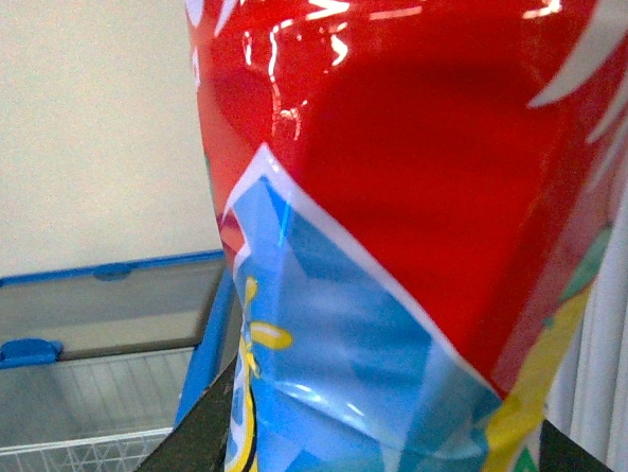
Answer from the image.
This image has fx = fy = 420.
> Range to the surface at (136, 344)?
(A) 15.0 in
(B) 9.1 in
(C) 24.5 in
(C) 24.5 in
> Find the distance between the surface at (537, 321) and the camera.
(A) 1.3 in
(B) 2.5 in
(B) 2.5 in
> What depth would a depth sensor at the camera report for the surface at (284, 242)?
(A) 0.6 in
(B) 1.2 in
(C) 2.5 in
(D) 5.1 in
(C) 2.5 in
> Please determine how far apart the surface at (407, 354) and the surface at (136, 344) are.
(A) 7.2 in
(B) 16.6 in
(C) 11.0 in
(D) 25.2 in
(D) 25.2 in
